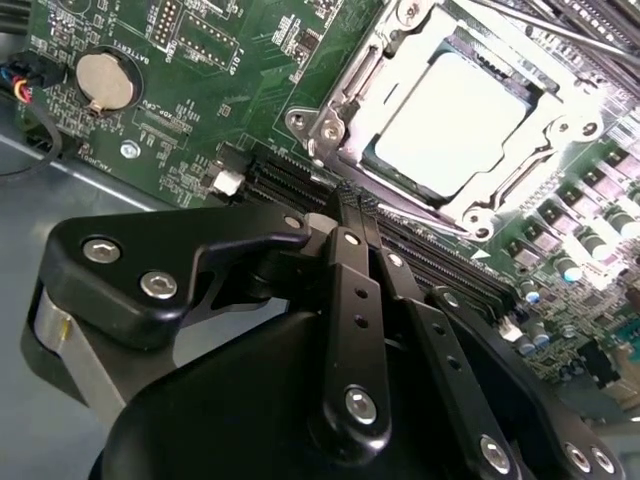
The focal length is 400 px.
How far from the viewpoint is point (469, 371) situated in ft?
0.271

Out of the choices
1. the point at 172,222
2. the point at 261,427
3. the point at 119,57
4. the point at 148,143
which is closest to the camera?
the point at 261,427

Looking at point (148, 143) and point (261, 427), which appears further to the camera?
point (148, 143)

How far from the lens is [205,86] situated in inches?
5.71

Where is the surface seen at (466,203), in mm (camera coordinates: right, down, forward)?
(60, -14, 160)

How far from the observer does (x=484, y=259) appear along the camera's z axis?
0.603ft

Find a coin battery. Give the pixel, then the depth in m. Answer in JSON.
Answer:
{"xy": [105, 80], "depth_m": 0.140}

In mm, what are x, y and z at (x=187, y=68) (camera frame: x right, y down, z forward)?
(-47, -61, 142)

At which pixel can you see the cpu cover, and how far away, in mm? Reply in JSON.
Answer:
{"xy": [395, 45], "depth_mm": 131}

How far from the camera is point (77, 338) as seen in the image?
0.069 metres

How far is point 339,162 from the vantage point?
0.155 meters

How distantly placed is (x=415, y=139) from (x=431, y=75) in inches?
0.88

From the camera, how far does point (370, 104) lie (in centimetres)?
13.9

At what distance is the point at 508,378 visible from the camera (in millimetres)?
94

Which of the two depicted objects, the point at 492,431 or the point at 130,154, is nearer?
the point at 492,431

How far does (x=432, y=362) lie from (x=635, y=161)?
0.128 metres

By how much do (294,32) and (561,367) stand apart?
0.735 ft

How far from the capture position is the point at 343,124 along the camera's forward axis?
144 millimetres

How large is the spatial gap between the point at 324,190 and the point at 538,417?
110 mm
